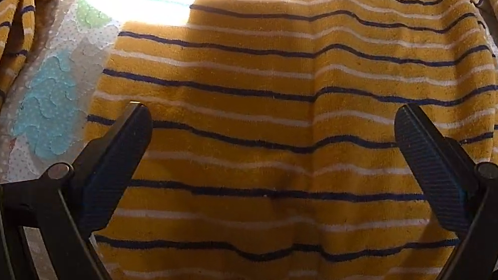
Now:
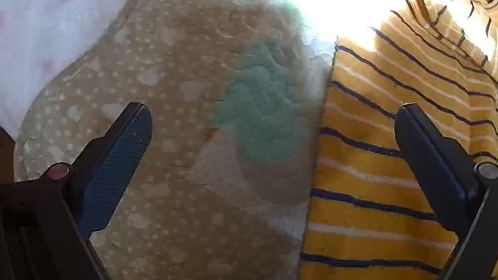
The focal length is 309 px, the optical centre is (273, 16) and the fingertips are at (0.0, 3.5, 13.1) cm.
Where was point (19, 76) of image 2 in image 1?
out of view
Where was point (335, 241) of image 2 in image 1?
[124, 223]
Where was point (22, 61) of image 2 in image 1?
out of view
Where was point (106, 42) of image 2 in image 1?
out of view
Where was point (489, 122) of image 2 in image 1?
[337, 46]
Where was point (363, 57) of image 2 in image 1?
[143, 33]
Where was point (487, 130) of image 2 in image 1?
[333, 57]
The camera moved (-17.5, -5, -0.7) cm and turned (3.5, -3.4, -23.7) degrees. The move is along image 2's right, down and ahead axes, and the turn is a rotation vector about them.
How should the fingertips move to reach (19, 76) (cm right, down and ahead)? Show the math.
Match in image 1: out of view, so can't triangulate
Estimated depth ≈ 14.6 cm
Right of the camera ≈ -16.4 cm
Down from the camera ≈ 3.9 cm
Offset = (right, down, depth) − fingertips = (-16.4, 3.9, 14.6) − (0.0, 3.5, 13.1) = (-16.4, 0.4, 1.5) cm
If I closed now, would that point be between the fingertips? no
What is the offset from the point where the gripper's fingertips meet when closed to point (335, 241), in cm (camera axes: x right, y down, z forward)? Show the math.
Match in image 1: (124, 223)
Lens distortion: too large to triangulate
Estimated depth ≈ 14.6 cm
Right of the camera ≈ 3.7 cm
Down from the camera ≈ 13.4 cm
Offset = (right, down, depth) − fingertips = (3.7, 13.4, 14.6) − (0.0, 3.5, 13.1) = (3.7, 9.9, 1.5) cm
If I closed now, would that point be between the fingertips? no
